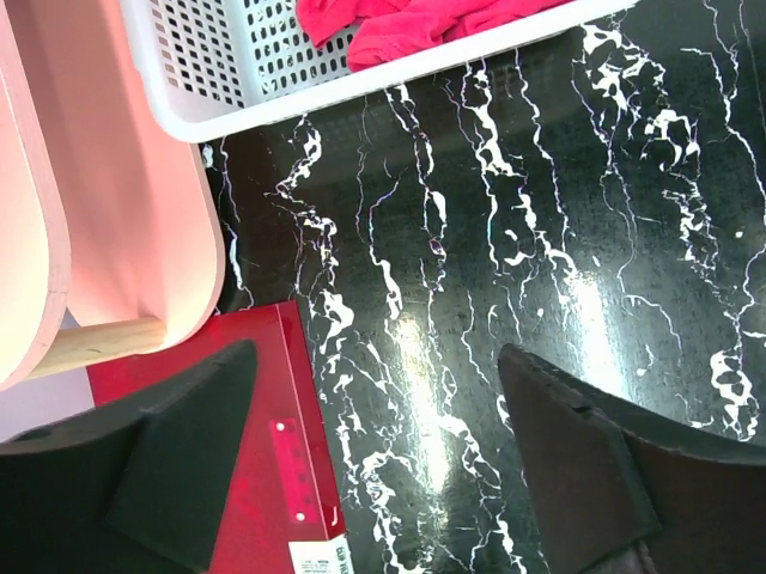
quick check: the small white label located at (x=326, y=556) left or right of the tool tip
left
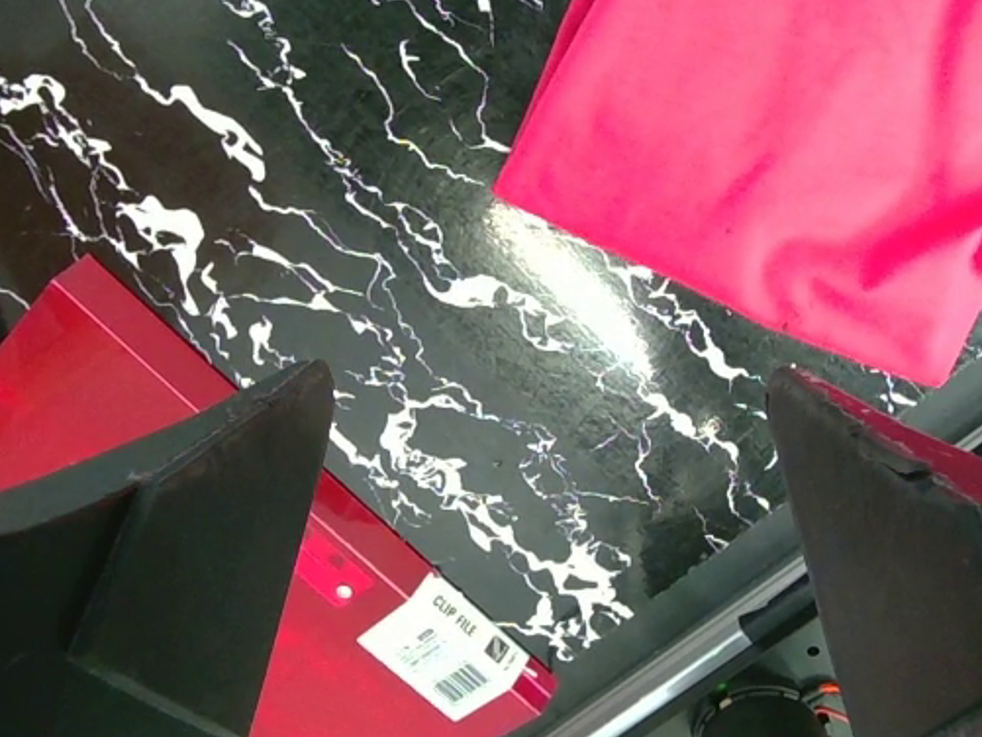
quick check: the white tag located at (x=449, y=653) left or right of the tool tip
left
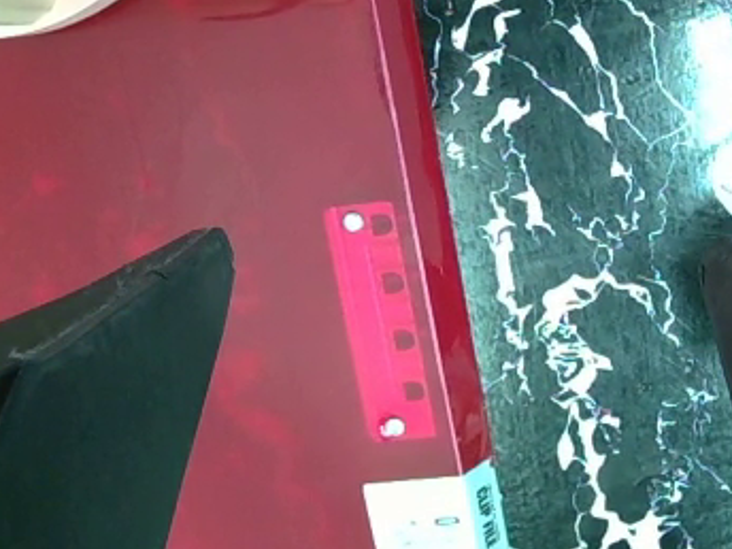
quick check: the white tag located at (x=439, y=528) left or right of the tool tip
left
